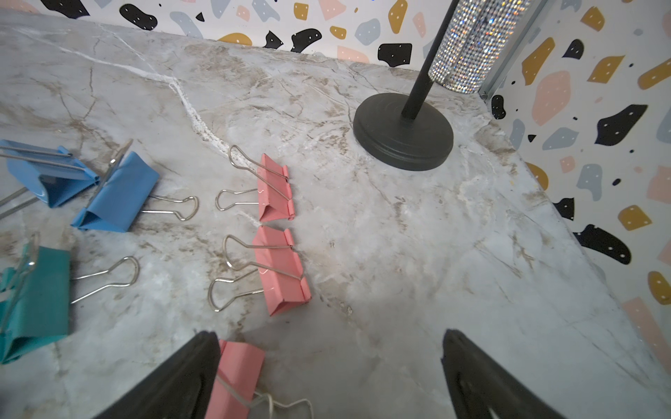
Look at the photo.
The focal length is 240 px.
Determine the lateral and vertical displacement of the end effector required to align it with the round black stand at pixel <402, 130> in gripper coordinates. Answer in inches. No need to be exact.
The alignment correction needed for the round black stand at pixel <402, 130> in the gripper's frame is 3 in to the right and 2 in up.

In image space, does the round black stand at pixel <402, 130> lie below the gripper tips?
No.

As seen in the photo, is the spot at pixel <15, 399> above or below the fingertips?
The spot at pixel <15, 399> appears below the fingertips in the photo.

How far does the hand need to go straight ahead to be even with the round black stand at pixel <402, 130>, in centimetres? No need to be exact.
The round black stand at pixel <402, 130> is 19 cm ahead.

